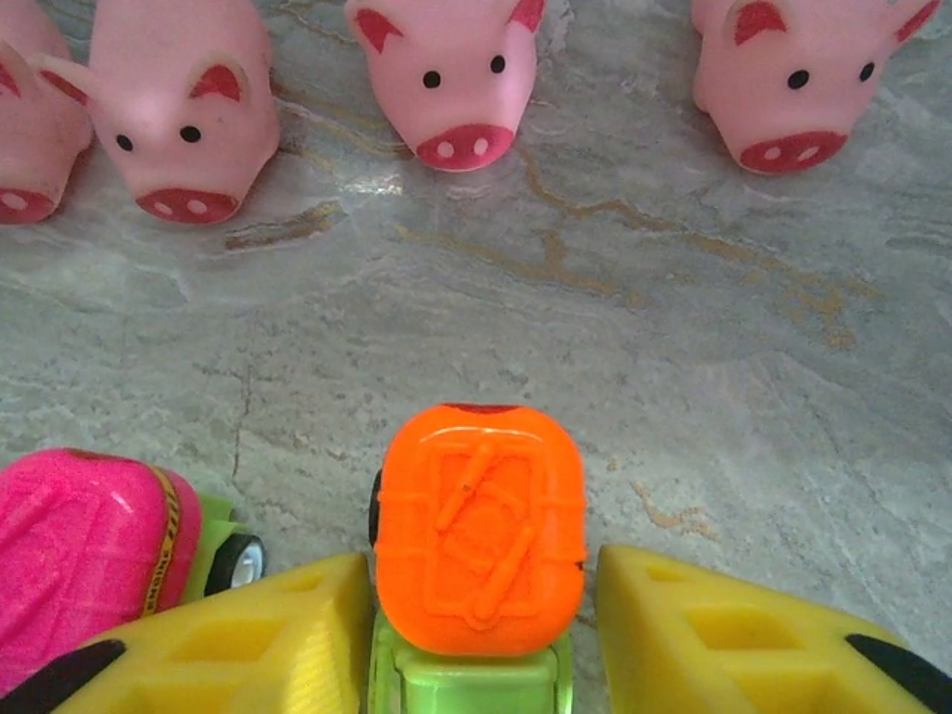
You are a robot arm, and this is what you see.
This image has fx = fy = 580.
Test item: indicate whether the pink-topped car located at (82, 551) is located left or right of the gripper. left
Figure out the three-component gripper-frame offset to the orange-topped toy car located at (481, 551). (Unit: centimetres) 0.1 centimetres left; 2.3 centimetres up; 1.9 centimetres back
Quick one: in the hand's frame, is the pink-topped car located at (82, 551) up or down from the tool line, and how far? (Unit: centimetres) 2.1 centimetres up
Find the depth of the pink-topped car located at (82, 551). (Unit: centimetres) 6.9 centimetres
